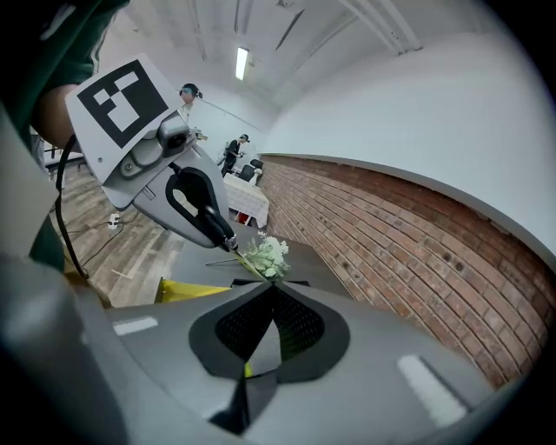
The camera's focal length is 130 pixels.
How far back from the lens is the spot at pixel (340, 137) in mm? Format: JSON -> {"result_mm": 922}
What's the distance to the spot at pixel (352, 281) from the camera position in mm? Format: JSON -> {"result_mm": 647}
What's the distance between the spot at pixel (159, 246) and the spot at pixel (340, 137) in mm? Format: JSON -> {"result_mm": 1952}
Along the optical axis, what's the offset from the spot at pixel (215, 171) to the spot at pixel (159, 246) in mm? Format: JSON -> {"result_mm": 906}
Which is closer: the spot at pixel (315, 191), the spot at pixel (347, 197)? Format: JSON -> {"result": "spot at pixel (347, 197)"}
